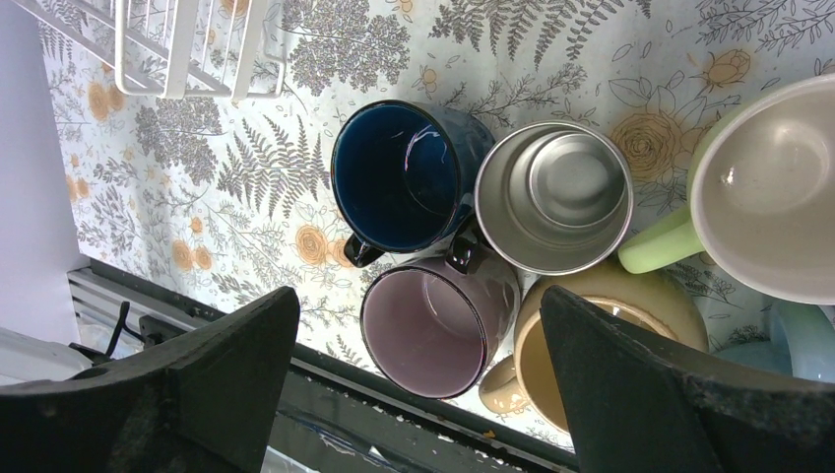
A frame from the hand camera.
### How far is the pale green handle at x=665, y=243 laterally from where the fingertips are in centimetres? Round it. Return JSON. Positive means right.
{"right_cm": 11}

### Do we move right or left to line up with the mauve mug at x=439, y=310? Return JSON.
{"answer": "right"}

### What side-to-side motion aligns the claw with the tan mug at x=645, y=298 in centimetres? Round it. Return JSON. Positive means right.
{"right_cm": 11}

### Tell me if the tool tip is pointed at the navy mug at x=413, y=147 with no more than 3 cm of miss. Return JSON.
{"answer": false}

